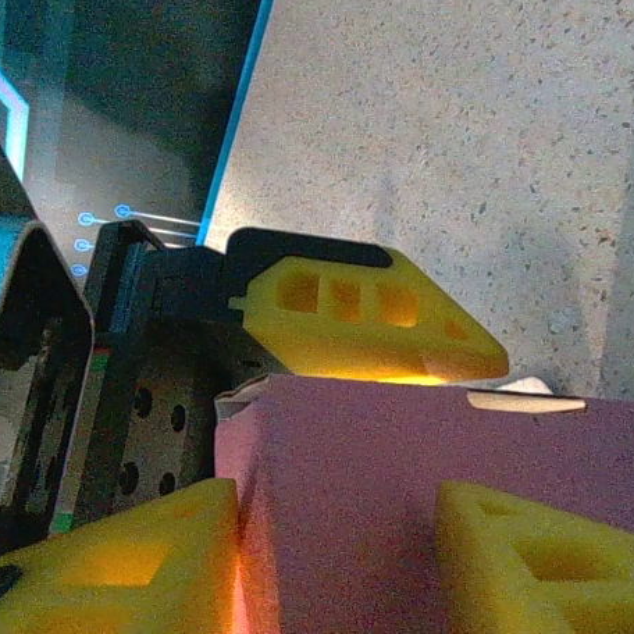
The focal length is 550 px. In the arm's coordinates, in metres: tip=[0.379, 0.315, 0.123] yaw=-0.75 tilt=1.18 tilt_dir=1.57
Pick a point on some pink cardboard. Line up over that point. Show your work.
Pink cardboard: pixel (337, 463)
Going straight down, the gripper lands at: (339, 508)
Gap right in the image ~ 0.006 m
Gap up in the image ~ 0.007 m
Image right, in the arm's axes = (cos(yaw), sin(yaw)) = (cos(-0.75), sin(-0.75)) = (0.732, -0.682)
Image up, in the arm's axes = (-sin(yaw), cos(yaw)) = (0.682, 0.732)
Move = gap right * image right + gap up * image up = 0.006 * (0.732, -0.682) + 0.007 * (0.682, 0.732) = (0.009, 0.001) m
Goal = tip + move = (0.379, 0.315) + (0.009, 0.001) = (0.388, 0.316) m
Length of the move = sqrt(0.009**2 + 0.001**2) = 0.009 m
Lined up before the move (within 0.02 m)? 0.009 < 0.02, so yes
